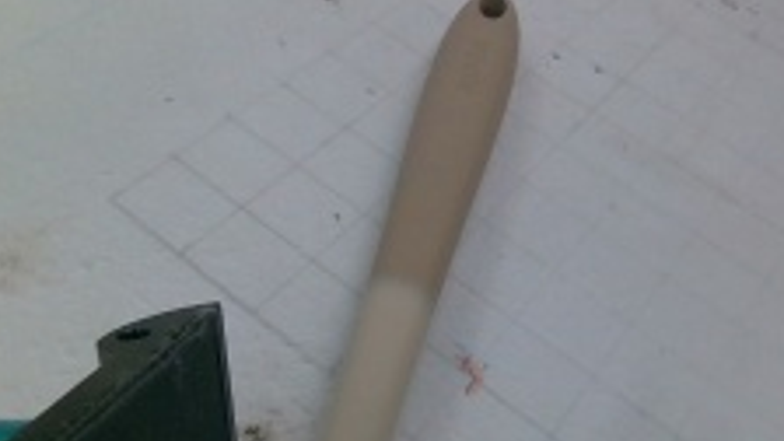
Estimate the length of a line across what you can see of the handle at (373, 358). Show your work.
Real span ≈ 1.5 cm
Endpoints: (349, 351), (412, 371)
Span in pixels = sqrt((412 - 349)^2 + (371 - 351)^2) = 66 px
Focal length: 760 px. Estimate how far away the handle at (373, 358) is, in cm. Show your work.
Depth = focal length * real span / span in pixels = 760 * 1.5 / 66 = 17.3 cm
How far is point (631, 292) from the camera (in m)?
0.199
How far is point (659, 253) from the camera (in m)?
0.208
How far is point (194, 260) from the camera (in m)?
0.179
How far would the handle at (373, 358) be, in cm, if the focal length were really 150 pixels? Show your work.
Depth = focal length * real span / span in pixels = 150 * 1.5 / 66 = 3.4 cm
